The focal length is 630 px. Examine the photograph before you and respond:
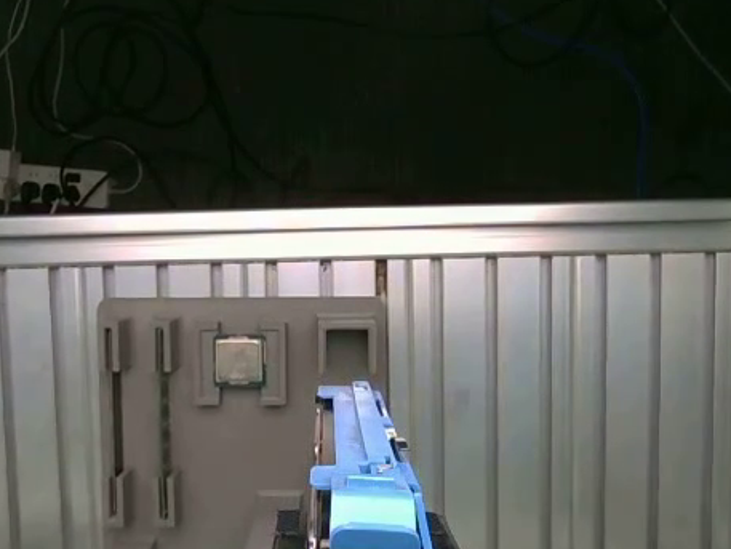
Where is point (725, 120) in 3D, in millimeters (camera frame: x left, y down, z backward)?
(-736, -314, -1338)

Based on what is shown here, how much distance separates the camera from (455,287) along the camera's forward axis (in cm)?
46.6

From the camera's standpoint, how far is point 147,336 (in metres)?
0.440

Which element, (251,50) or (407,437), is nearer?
(407,437)

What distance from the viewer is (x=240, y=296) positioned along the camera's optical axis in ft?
1.498

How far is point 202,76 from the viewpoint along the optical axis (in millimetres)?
1282

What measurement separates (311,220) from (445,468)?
208 millimetres

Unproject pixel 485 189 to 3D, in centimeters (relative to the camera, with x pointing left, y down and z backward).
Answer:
(-24.4, -17.3, -131.7)

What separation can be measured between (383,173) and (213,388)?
0.921m

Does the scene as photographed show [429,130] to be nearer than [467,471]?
No

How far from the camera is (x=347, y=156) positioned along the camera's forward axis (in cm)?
130.0

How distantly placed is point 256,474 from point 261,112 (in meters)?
0.973

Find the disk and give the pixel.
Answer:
(359, 455)

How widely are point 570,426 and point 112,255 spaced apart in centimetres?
36.0

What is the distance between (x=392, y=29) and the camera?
1.295 metres

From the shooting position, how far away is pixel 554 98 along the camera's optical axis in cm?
131.6

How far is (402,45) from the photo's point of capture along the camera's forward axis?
1.297 metres
